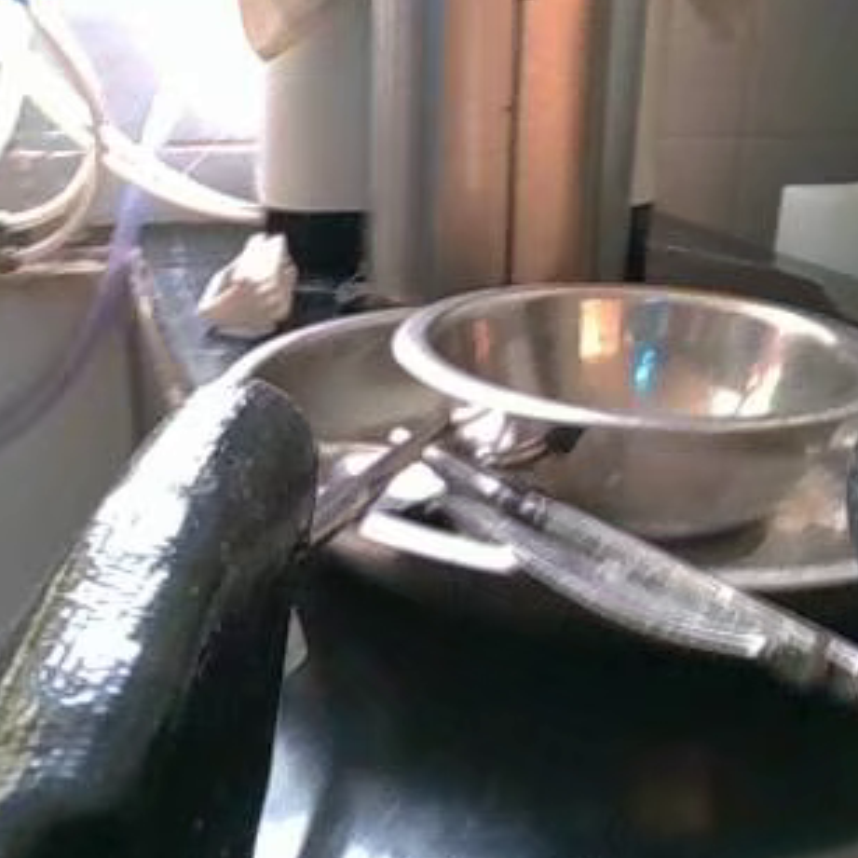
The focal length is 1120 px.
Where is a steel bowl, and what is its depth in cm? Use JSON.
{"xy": [635, 381], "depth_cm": 31.9}
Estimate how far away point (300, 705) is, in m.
0.22
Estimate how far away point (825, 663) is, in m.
0.15
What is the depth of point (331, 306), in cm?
49.6
